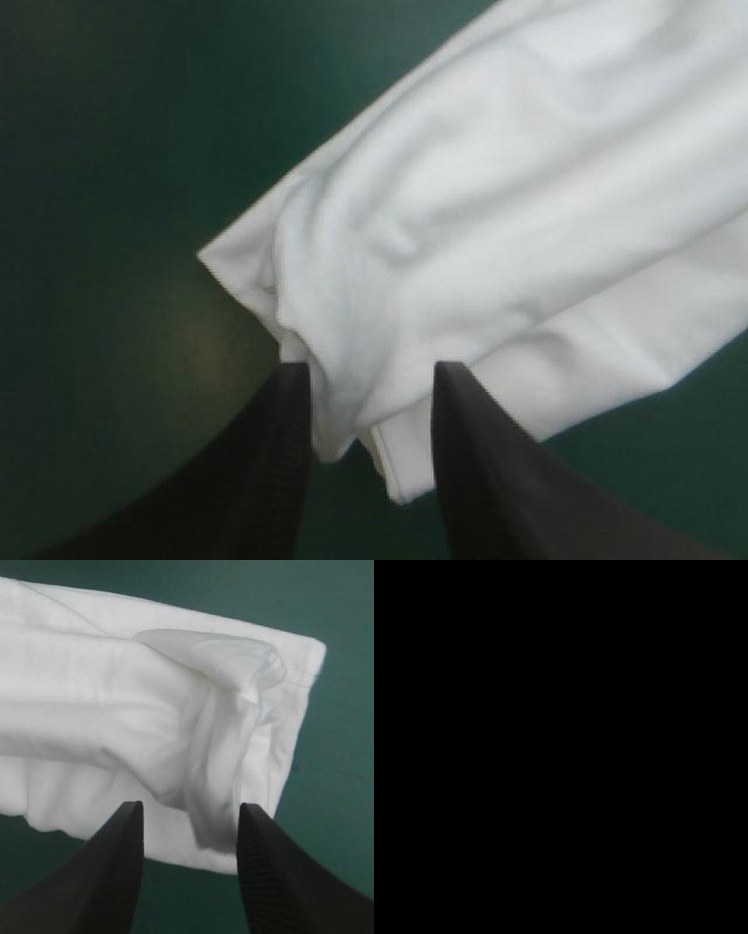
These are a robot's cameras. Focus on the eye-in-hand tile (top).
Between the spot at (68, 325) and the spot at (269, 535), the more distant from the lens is the spot at (68, 325).
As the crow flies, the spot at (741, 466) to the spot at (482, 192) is 14.1 centimeters.
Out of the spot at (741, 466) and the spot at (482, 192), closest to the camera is the spot at (482, 192).
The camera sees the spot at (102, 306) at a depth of 22.4 centimeters.
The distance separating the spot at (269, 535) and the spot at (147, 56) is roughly 18.2 centimeters.
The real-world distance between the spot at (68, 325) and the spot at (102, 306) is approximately 1.7 centimeters.
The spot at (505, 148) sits 18.3 centimeters from the camera.
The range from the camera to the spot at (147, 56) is 20.9 centimeters.
